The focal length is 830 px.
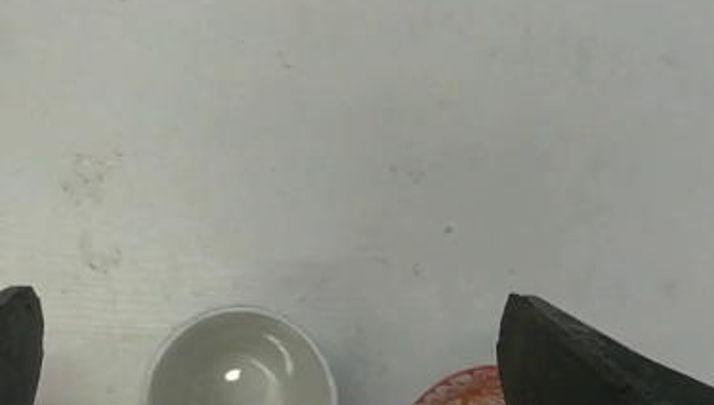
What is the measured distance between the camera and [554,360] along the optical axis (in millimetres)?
121

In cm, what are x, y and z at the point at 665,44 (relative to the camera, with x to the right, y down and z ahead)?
(18.7, -9.6, 52.3)

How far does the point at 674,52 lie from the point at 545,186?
0.401 feet

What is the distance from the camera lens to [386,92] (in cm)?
48.7

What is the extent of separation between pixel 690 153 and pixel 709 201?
0.03 meters

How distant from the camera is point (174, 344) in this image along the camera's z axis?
34.0cm

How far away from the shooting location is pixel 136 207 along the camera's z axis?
1.474 feet

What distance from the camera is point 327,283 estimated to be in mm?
458

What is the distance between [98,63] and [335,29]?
13.9 centimetres

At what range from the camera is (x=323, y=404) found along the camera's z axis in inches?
13.68

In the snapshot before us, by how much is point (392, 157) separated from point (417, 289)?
7.6cm

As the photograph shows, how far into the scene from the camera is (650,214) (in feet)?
1.63

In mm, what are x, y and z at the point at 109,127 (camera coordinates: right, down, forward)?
(-140, -42, 456)

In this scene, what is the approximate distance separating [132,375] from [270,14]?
220 mm

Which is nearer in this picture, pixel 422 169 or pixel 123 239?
pixel 123 239

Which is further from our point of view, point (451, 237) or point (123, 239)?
point (451, 237)

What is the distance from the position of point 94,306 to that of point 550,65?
29.9 cm

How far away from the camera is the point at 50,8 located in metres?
0.46

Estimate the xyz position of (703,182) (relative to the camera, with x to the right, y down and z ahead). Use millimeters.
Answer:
(203, -12, 508)

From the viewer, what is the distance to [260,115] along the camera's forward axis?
1.547 ft
